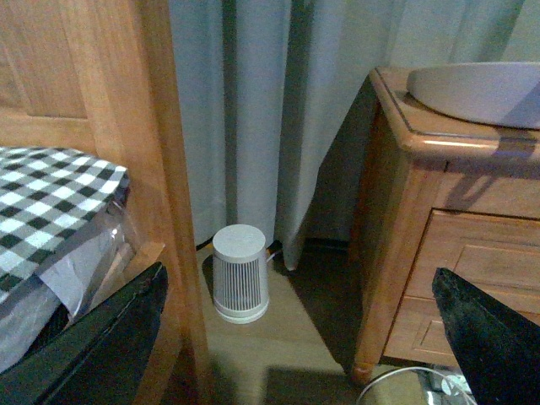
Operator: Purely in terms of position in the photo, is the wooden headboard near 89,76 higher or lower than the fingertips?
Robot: higher
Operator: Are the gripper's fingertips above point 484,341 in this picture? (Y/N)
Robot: Y
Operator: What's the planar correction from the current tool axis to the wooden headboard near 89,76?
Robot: left 15.3 cm, up 2.6 cm
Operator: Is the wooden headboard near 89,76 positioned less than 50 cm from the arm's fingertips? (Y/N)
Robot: Y
